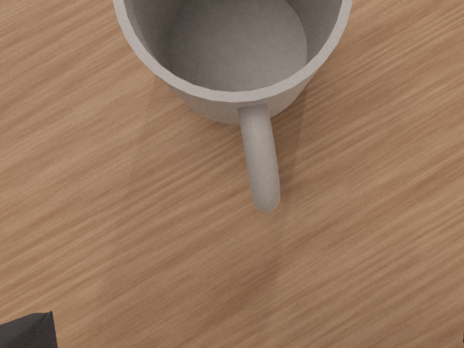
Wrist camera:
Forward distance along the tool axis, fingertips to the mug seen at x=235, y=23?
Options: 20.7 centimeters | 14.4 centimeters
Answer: 14.4 centimeters
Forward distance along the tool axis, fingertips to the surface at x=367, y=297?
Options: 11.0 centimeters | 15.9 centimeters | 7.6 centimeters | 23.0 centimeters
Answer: 11.0 centimeters
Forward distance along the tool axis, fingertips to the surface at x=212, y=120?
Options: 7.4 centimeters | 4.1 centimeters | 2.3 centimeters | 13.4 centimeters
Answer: 13.4 centimeters
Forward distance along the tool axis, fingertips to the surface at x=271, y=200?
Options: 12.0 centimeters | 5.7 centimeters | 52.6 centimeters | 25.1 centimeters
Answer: 5.7 centimeters
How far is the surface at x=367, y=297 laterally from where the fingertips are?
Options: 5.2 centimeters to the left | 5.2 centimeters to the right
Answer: 5.2 centimeters to the right
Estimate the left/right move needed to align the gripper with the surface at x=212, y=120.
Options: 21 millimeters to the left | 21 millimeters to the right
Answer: 21 millimeters to the left
